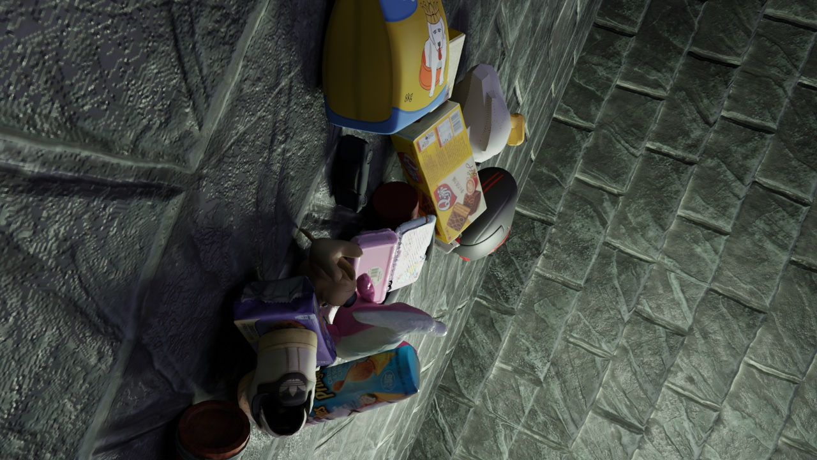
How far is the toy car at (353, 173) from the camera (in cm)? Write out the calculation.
Edges: (353, 135), (347, 208)
Physical span ≈ 9.9 cm
Span in pixels = sqrt((353 - 347)^2 + (208 - 135)^2) = 73 px
Focal length ≈ 590 px
Distance = focal length * physical span / span in pixels = 590 * 9.9 / 73 = 80.0 cm
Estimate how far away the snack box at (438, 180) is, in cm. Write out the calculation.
Edges: (421, 117), (464, 229)
Physical span ≈ 20.3 cm
Span in pixels = sqrt((464 - 421)^2 + (229 - 117)^2) = 120 px
Distance = focal length * physical span / span in pixels = 590 * 20.3 / 120 = 99.8 cm
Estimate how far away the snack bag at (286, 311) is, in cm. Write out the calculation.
Edges: (234, 322), (325, 322)
Physical span ≈ 11.5 cm
Span in pixels = 325 - 234 = 91 px
Distance = focal length * physical span / span in pixels = 590 * 11.5 / 91 = 74.6 cm
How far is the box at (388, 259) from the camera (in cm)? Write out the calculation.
Edges: (434, 216), (374, 300)
Physical span ≈ 17.5 cm
Span in pixels = sqrt((434 - 374)^2 + (300 - 216)^2) = 103 px
Distance = focal length * physical span / span in pixels = 590 * 17.5 / 103 = 100.2 cm
